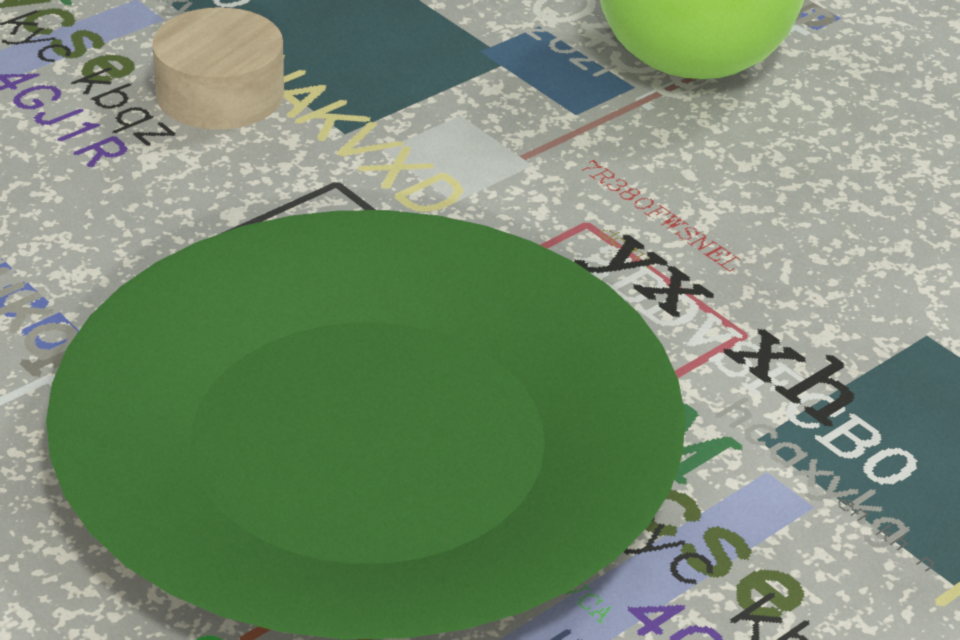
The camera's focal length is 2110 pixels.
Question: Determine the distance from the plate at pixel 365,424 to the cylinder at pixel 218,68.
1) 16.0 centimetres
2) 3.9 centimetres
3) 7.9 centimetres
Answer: 1)

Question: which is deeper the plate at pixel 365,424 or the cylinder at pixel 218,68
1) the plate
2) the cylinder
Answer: 2)

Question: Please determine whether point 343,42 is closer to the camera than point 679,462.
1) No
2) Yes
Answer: 1)

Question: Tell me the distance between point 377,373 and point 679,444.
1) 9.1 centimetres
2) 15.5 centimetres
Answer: 1)

